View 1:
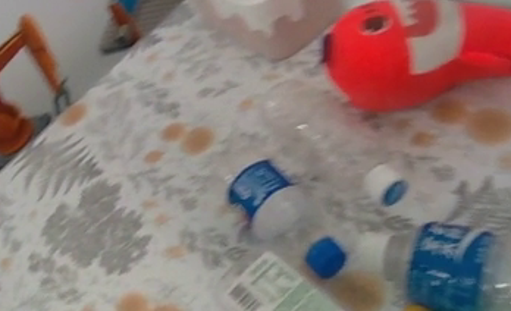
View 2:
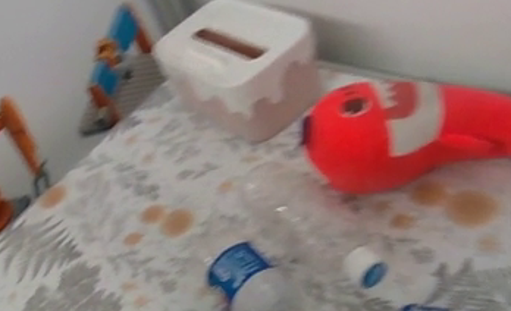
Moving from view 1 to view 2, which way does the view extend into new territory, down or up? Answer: up
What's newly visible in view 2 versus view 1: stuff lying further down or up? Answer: up
